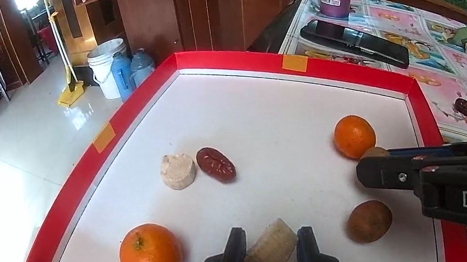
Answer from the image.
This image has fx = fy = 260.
- After img = np.fliplr(img), which side of the red date at (211,162) is the purple bottle at (331,1) on, right or left?
- left
- To start with the rightmost of the two items in the image, which should the arm pick up, the purple bottle at (331,1) or the orange at (151,253)?
- the purple bottle
- Suppose the orange at (151,253) gets nudged to the left in the picture; would it end up more centred?
- no
